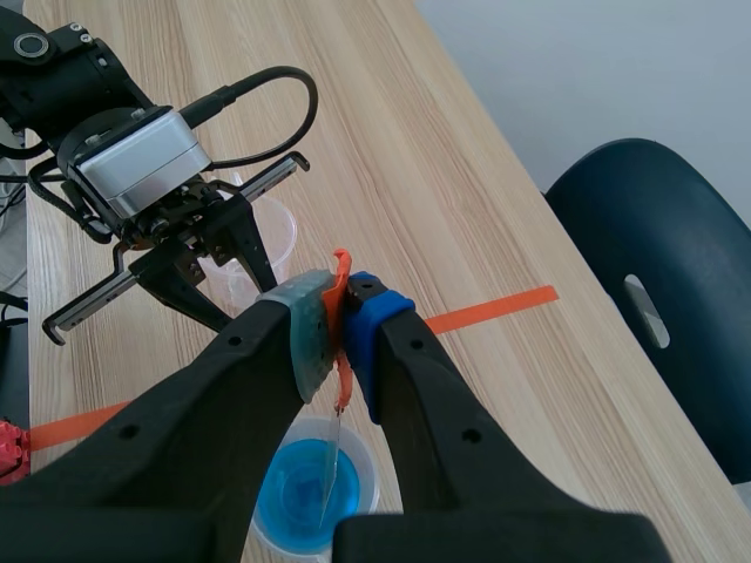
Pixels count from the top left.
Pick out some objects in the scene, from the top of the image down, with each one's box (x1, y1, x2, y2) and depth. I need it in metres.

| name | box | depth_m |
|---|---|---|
| dark blue chair | [546, 140, 751, 483] | 0.600 |
| clear plastic cup | [198, 195, 297, 317] | 0.445 |
| orange tape strip | [31, 285, 559, 452] | 0.385 |
| clear plastic cup | [251, 416, 380, 563] | 0.360 |
| red plastic object | [0, 422, 31, 486] | 0.361 |

